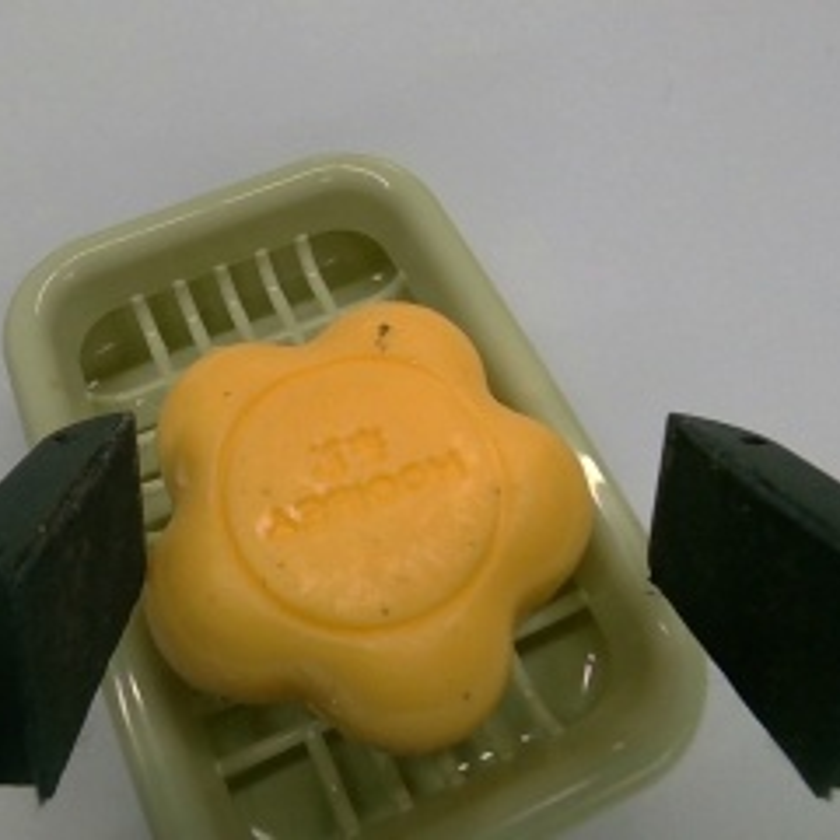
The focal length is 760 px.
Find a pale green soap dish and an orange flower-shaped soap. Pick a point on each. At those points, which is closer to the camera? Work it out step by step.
Pale green soap dish: at (103, 316), depth ≈ 14.7 cm
Orange flower-shaped soap: at (372, 516), depth ≈ 10.0 cm
Compare the depths: 10.0 < 14.7
Answer: orange flower-shaped soap
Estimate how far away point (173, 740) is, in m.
0.109
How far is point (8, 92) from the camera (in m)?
0.199
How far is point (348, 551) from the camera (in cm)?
9.8
